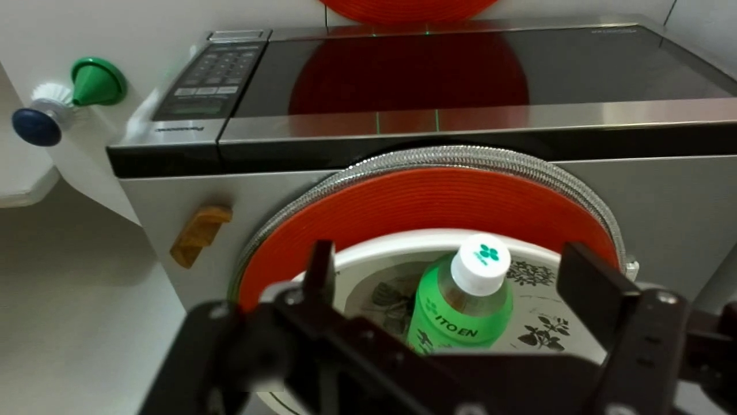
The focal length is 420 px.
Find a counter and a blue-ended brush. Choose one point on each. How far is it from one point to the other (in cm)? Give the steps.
Counter: at (156, 23), depth ≈ 55.3 cm
Blue-ended brush: at (38, 127), depth ≈ 56.3 cm
Offset across the image ≈ 20.9 cm
Depth offset = 56.3 - 55.3 = 1.0 cm
Total distance = sqrt(offset across the image^2 + depth offset^2) = sqrt(20.9^2 + 1.0^2) = 20.9 cm
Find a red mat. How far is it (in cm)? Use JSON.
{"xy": [437, 194], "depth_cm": 33.0}
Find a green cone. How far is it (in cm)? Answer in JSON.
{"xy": [97, 85], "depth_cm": 57.1}
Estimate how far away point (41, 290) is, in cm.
81.1
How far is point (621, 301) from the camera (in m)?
0.12
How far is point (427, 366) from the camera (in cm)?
8.2
